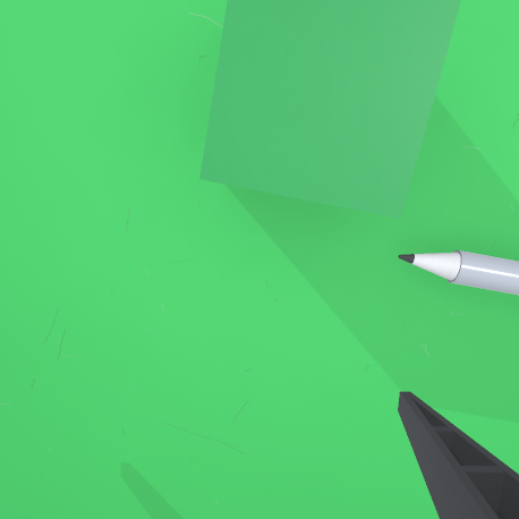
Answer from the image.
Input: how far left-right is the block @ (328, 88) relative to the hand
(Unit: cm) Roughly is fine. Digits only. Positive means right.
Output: +3
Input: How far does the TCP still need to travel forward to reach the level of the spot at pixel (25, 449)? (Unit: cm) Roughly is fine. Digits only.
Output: 2
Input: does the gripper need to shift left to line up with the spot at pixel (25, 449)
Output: Yes
